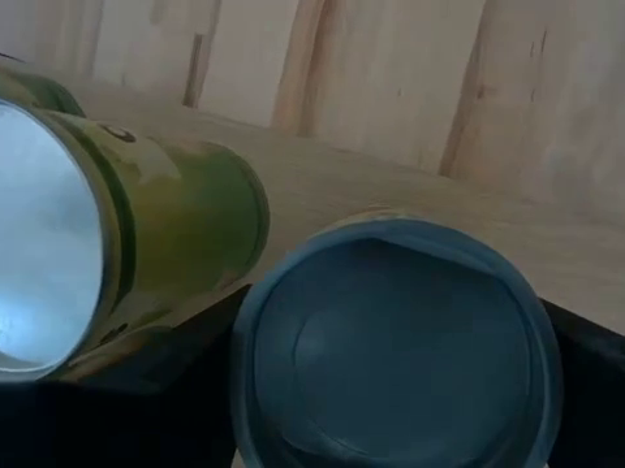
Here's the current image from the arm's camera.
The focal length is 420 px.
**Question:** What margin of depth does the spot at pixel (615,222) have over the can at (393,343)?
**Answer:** 10.4 cm

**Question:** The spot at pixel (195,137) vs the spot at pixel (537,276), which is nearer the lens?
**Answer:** The spot at pixel (537,276)

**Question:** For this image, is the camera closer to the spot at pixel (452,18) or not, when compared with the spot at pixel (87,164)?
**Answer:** No

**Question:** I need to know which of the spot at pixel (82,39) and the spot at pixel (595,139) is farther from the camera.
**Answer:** The spot at pixel (82,39)

